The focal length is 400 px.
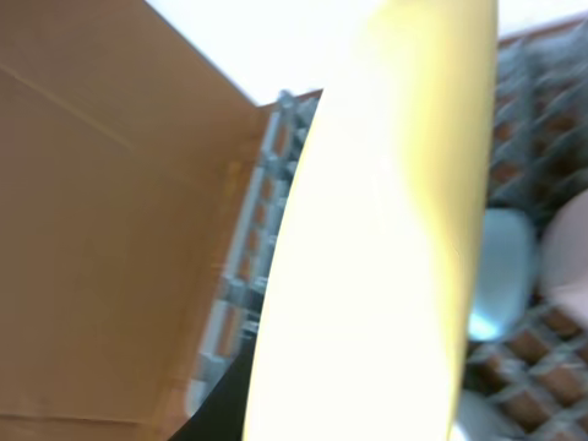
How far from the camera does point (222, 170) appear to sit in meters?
0.741

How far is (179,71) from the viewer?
2.206ft

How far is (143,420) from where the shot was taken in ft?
1.982

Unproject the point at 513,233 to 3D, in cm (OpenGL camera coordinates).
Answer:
(17.3, -1.0, -31.3)

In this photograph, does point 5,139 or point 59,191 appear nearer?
point 5,139

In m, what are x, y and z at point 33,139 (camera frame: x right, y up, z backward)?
(-0.331, 0.103, -0.499)

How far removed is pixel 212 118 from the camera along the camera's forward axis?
0.724 m

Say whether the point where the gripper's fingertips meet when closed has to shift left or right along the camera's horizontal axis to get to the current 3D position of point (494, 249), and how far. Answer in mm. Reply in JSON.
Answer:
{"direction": "right", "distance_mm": 158}

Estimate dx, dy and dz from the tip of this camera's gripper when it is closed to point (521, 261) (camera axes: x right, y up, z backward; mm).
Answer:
(174, 3, -206)

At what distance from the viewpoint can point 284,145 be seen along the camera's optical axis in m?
0.600

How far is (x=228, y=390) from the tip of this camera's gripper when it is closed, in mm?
30

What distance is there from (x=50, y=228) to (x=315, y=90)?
1.563 ft

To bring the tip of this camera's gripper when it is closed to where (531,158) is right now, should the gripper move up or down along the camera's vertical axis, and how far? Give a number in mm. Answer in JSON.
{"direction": "up", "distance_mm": 99}

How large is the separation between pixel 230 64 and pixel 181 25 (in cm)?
10.2

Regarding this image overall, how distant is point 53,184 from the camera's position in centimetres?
51.6

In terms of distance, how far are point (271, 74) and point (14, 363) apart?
1.896 ft

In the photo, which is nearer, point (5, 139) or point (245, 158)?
point (5, 139)

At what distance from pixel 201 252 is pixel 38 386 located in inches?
11.85

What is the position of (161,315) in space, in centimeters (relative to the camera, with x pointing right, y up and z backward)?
(-21.2, -15.2, -63.3)

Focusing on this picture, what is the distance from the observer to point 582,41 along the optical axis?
1.394 ft

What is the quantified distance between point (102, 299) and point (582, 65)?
0.659 meters

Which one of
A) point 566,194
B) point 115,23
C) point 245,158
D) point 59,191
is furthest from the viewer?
point 245,158

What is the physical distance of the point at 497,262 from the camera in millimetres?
305

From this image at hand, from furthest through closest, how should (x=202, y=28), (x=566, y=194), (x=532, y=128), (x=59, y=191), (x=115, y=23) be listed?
(x=202, y=28), (x=115, y=23), (x=59, y=191), (x=532, y=128), (x=566, y=194)

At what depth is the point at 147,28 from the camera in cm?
62.7

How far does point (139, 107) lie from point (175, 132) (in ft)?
0.237

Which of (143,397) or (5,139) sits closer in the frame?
(5,139)
